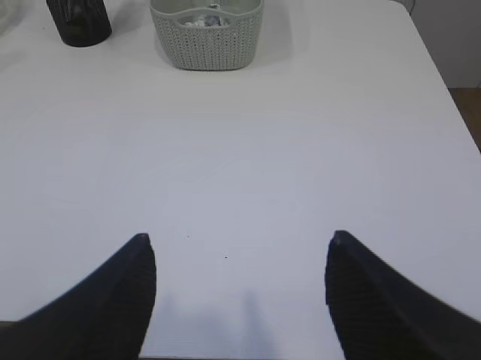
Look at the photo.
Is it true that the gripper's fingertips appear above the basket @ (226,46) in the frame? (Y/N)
N
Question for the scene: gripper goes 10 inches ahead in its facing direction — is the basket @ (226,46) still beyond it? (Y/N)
Y
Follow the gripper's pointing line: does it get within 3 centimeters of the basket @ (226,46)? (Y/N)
Y
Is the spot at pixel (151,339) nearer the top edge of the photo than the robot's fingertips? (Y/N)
N
